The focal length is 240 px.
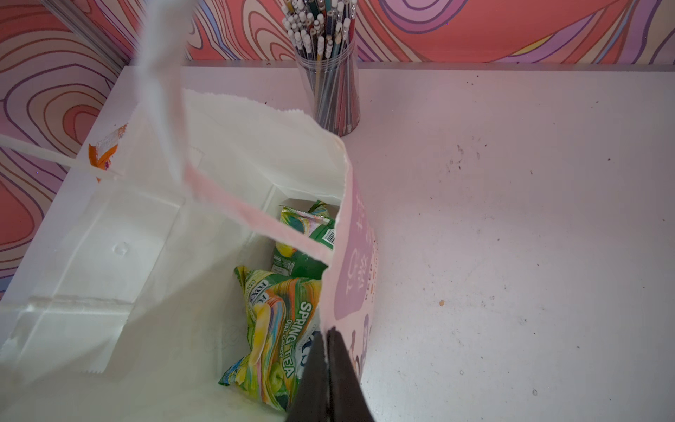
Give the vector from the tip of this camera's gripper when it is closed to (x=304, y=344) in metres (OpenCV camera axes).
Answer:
(-0.017, 0.068, 0.128)

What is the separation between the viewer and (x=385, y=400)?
298mm

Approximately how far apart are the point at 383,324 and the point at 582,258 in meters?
0.270

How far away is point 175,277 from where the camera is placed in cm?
21.5

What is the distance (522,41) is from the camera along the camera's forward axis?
39.9 cm

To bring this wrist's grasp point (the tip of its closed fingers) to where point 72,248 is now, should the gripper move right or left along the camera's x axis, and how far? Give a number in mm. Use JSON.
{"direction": "left", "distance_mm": 153}

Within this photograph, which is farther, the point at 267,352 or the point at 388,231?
the point at 388,231

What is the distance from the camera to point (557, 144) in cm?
35.6

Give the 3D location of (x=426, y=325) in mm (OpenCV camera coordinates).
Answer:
(137, 144, 315)

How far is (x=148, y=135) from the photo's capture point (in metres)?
0.169

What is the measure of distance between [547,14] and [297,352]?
562mm

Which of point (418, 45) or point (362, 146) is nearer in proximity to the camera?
point (362, 146)

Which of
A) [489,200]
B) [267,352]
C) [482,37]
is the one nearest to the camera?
[267,352]

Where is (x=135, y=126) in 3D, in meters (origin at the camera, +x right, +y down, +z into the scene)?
(-0.129, -0.054, 0.162)

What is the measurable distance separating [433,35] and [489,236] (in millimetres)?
342

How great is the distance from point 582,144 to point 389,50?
34.4 cm

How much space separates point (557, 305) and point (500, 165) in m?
0.189

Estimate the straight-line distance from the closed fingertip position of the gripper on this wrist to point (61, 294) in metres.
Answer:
0.168

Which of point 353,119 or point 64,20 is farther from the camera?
point 64,20

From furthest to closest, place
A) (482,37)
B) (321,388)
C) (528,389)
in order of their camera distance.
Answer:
1. (482,37)
2. (528,389)
3. (321,388)

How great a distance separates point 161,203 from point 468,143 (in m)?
0.421

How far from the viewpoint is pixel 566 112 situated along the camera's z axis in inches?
14.47

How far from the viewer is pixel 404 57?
0.469 meters

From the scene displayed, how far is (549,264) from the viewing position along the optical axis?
1.019 feet

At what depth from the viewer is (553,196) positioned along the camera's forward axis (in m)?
0.334

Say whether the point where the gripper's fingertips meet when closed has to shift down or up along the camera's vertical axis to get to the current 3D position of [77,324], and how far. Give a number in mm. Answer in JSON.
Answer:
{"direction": "down", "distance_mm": 20}

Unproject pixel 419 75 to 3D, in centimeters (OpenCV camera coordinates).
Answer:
(17.8, -23.4, 43.9)
